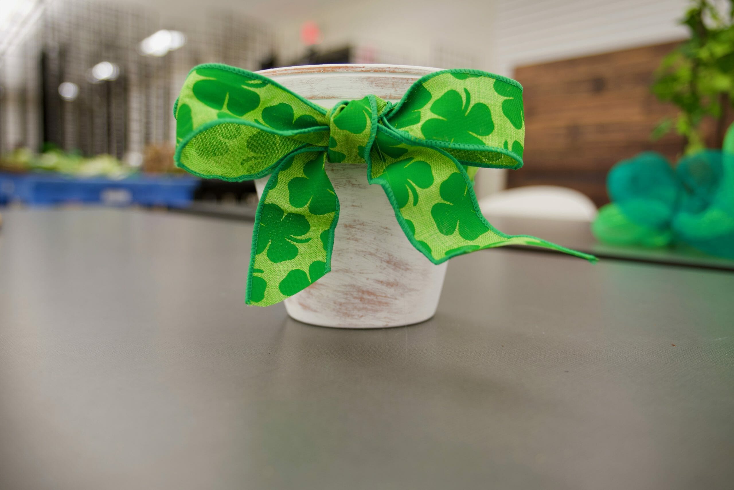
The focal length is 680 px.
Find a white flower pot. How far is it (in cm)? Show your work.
Location: (363, 219)
Endpoints: (343, 65), (376, 327)
Apparent span = √((376 - 343)² + (327 - 65)²) = 264 px
Actual span ≈ 16.1 cm
Depth = focal length · actual span / apparent span = 680 · 16.1 / 264 = 41.5 cm
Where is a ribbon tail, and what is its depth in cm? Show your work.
Location: (440, 205)
Endpoints: (370, 159), (594, 260)
Apparent span = √((594 - 370)² + (260 - 159)²) = 246 px
Actual span ≈ 13.5 cm
Depth = focal length · actual span / apparent span = 680 · 13.5 / 246 = 37.3 cm
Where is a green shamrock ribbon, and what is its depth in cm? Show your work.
Location: (353, 134)
Endpoints: (177, 161), (520, 164)
Apparent span = √((520 - 177)² + (164 - 161)²) = 343 px
Actual span ≈ 18.9 cm
Depth = focal length · actual span / apparent span = 680 · 18.9 / 343 = 37.5 cm
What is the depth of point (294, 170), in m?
0.39
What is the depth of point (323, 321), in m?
0.43
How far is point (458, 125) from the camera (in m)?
0.37
